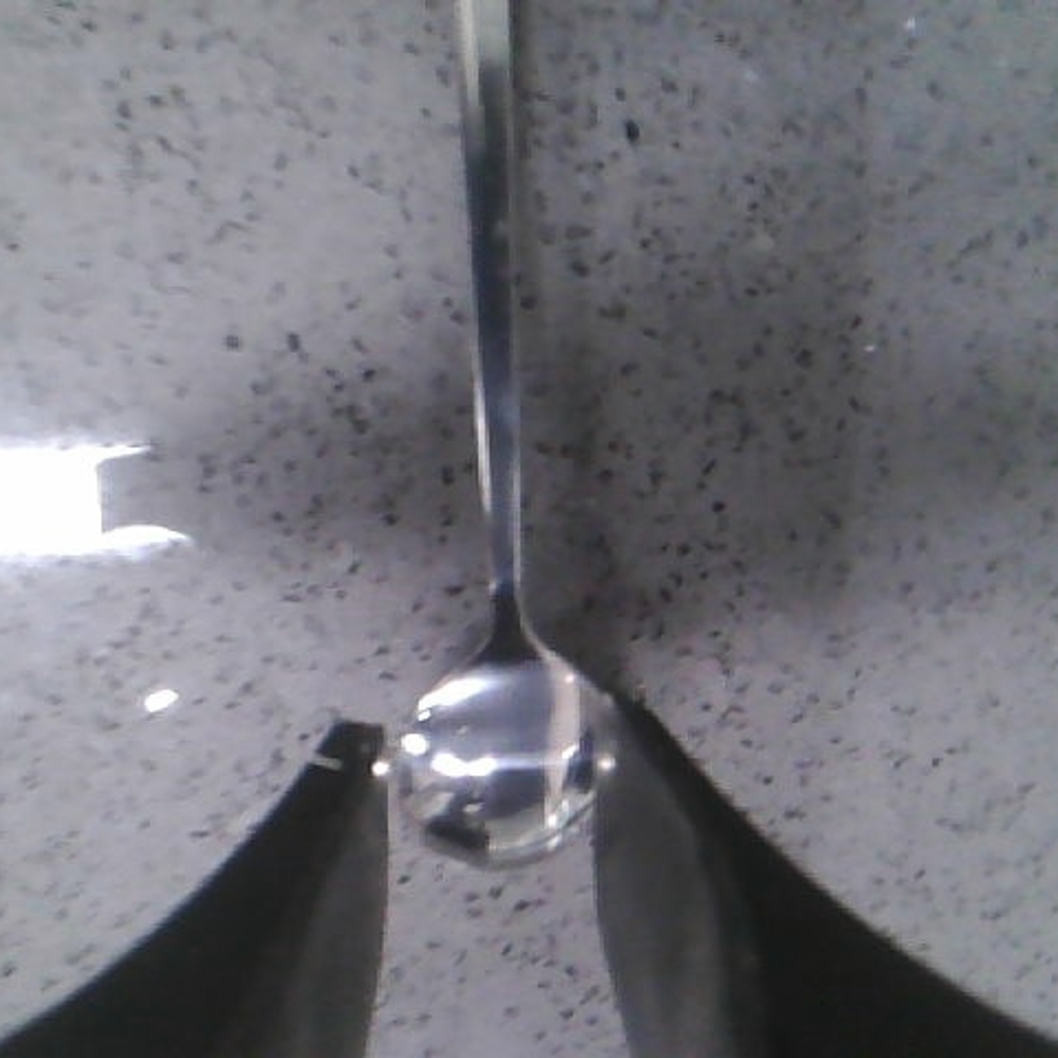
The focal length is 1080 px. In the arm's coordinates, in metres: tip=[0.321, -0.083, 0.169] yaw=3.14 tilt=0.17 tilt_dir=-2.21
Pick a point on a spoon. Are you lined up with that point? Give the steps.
Spoon: at (497, 748)
Going straight down, the gripper lands at: (463, 616)
Offset right in the picture ~ 0.005 m
Offset up in the picture ~ -0.022 m
Picture right, in the arm's axes = (cos(yaw), sin(yaw)) = (cos(3.14), sin(3.14)) = (-1.000, 0.002)
Picture up, in the arm's axes = (-sin(yaw), cos(yaw)) = (-0.002, -1.000)
Move = offset right * picture right + offset up * picture up = 0.005 * (-1.000, 0.002) + (-0.022) * (-0.002, -1.000) = (-0.005, 0.022) m
New position = tip + move = (0.321, -0.083) + (-0.005, 0.022) = (0.316, -0.061) m
Distance to move = sqrt((-0.005)**2 + 0.022**2) = 0.023 m
Lined up (within 0.02 m)? 0.023 >= 0.02, so no
